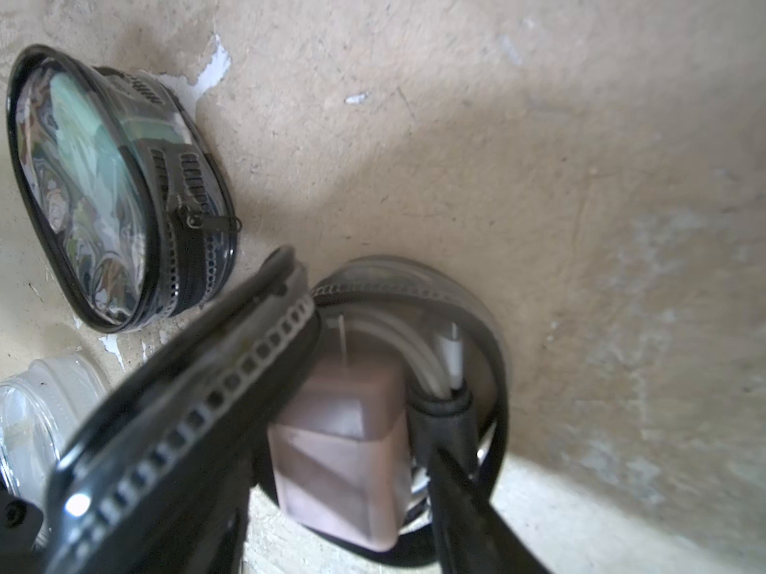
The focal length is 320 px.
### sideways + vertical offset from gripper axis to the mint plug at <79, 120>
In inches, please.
To line the gripper up with the mint plug at <79, 120> in its own frame, it should move 3.7 in to the left and 3.4 in up.

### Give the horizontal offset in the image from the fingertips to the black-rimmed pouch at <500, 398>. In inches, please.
1.8 in to the right to line up with the black-rimmed pouch at <500, 398>.

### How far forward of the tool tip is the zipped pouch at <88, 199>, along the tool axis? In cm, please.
Around 6.4 cm to go.

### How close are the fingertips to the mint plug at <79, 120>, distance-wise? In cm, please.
The fingertips are 14.3 cm from the mint plug at <79, 120>.

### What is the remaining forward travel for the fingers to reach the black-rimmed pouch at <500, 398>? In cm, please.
I'd say 0.8 cm.

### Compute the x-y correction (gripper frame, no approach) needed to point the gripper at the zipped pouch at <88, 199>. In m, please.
To line the gripper up with the zipped pouch at <88, 199> in its own frame, it should move 0.099 m to the left and 0.060 m up.

